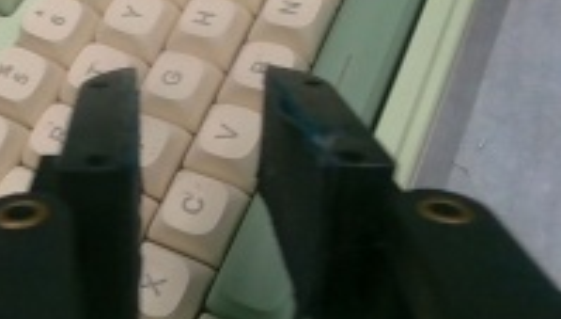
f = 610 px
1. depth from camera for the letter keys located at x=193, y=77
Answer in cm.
About 14.6 centimetres.
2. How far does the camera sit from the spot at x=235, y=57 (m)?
About 0.155 metres.
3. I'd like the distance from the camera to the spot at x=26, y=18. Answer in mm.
About 151 millimetres.
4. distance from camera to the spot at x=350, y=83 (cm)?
About 14.4 centimetres.
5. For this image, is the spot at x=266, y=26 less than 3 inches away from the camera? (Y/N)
N.
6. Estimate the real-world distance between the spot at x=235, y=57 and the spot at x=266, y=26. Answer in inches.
About 0.4 inches.
